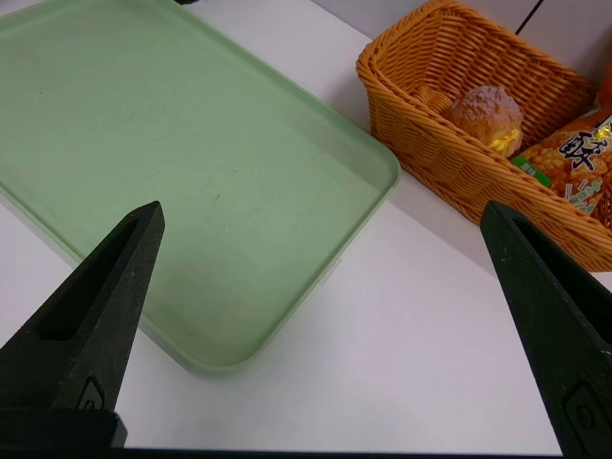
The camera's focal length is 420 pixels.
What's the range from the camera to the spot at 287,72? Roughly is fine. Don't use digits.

Forty-five centimetres

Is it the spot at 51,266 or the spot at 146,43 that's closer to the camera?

The spot at 51,266

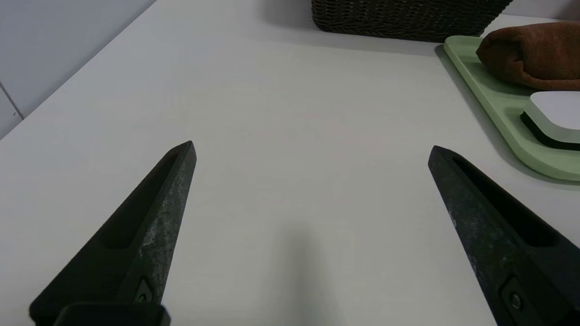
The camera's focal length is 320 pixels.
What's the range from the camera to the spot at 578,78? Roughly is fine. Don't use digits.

Thirty-four centimetres

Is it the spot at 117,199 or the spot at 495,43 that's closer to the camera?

The spot at 117,199

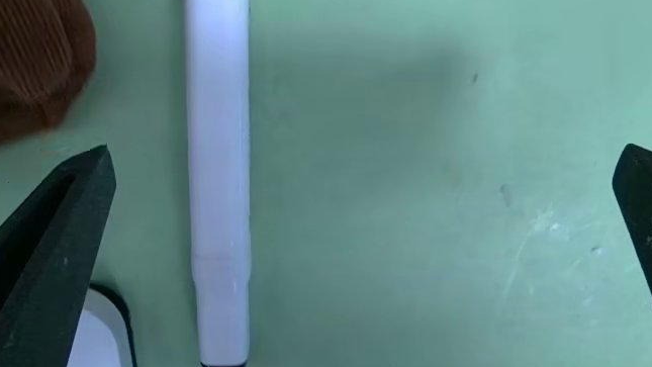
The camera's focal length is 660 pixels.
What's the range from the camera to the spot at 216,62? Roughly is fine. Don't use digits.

Sixteen centimetres

